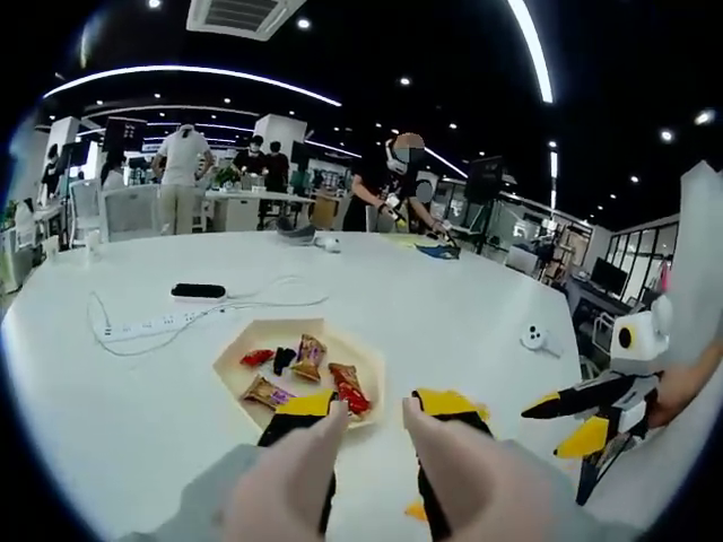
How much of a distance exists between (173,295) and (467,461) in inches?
19.43

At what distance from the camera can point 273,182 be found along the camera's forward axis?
3.588 meters

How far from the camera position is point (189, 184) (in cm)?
155.3

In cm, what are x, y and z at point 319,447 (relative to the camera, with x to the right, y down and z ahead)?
(-1.7, 5.7, 6.5)

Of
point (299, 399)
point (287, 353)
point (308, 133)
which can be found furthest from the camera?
point (308, 133)

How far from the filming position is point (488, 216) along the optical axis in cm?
171.8

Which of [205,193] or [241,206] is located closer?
[205,193]

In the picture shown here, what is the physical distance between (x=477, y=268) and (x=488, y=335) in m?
0.763

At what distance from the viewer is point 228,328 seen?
0.324m

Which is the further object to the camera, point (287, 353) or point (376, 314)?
point (376, 314)

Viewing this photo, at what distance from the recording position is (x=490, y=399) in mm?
297

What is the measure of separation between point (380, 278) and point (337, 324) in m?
0.300

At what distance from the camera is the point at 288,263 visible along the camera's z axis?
0.645 meters

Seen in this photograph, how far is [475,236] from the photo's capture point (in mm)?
1801

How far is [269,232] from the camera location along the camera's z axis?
94.0cm

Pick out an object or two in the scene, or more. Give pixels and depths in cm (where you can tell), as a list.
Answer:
- beige tray (231, 363): 24.0 cm
- white power strip (147, 329)

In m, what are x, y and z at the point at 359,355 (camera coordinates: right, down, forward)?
(-0.015, 0.108, 0.326)

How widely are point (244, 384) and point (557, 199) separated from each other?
22.892ft
